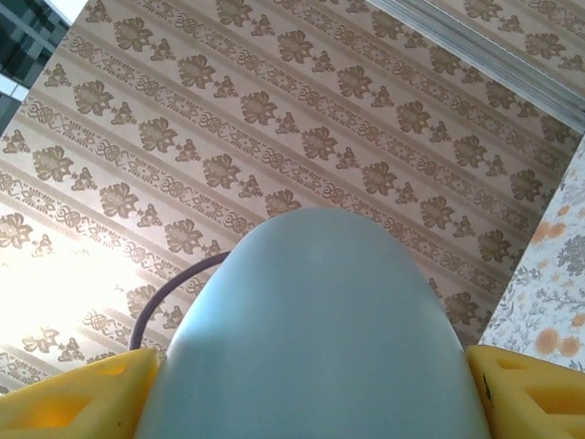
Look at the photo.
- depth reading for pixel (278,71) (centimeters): 75.3
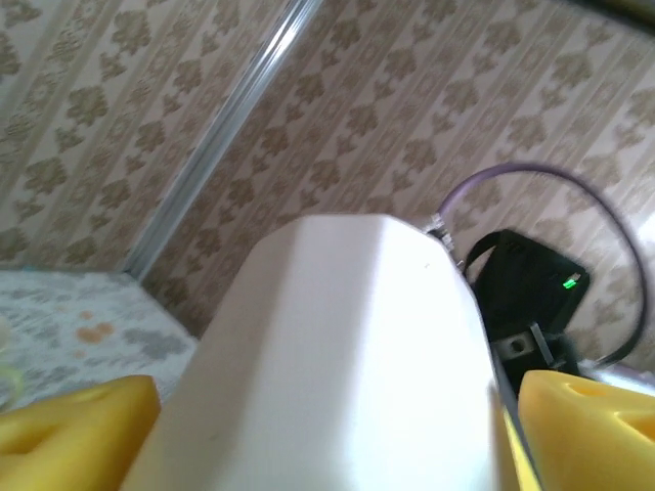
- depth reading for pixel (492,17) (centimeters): 76.1
